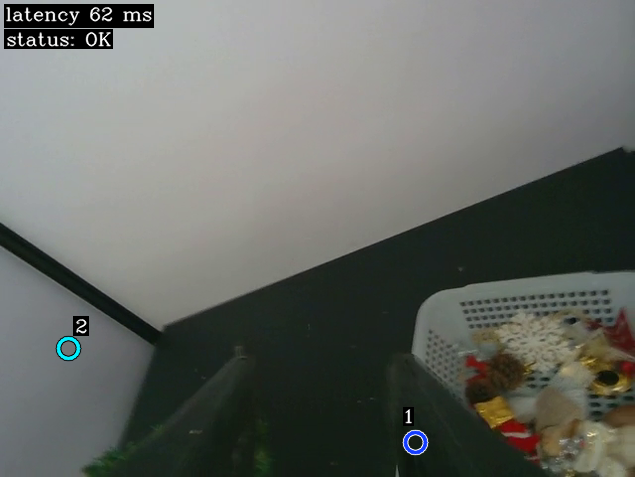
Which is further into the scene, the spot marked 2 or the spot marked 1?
The spot marked 2

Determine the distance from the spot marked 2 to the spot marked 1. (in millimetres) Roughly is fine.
1025 millimeters

